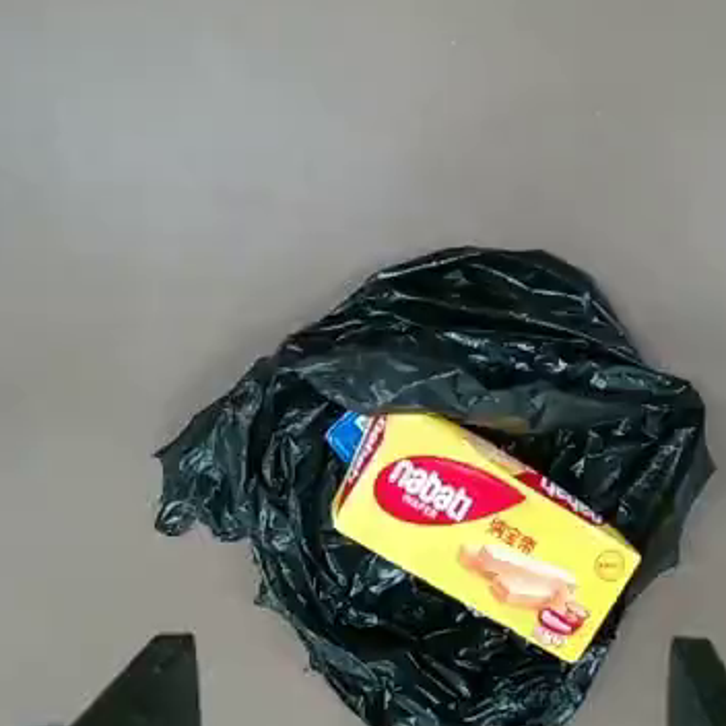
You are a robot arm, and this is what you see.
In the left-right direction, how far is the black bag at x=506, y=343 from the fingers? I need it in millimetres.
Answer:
20 millimetres to the right
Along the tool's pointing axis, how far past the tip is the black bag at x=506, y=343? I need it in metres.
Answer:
around 0.42 metres
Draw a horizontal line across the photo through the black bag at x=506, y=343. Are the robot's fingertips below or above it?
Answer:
below
